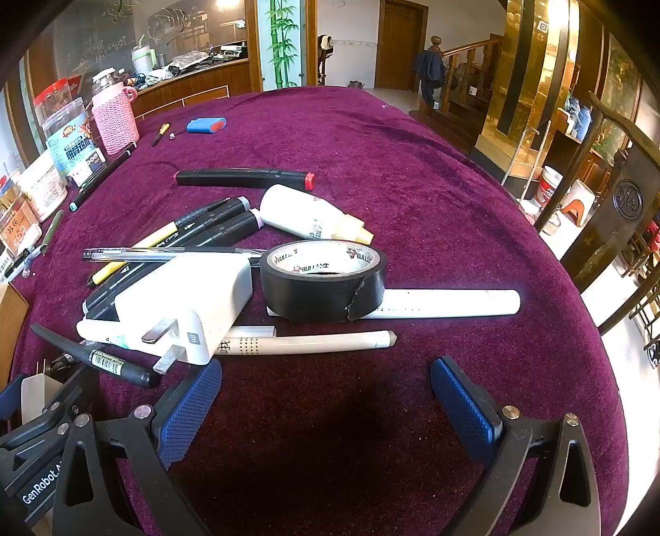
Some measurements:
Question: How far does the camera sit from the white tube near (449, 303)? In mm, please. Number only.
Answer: 121

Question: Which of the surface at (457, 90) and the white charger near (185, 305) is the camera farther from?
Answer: surface at (457, 90)

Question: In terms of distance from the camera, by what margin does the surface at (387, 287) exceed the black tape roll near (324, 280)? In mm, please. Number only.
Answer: 47

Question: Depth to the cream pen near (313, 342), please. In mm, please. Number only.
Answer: 113

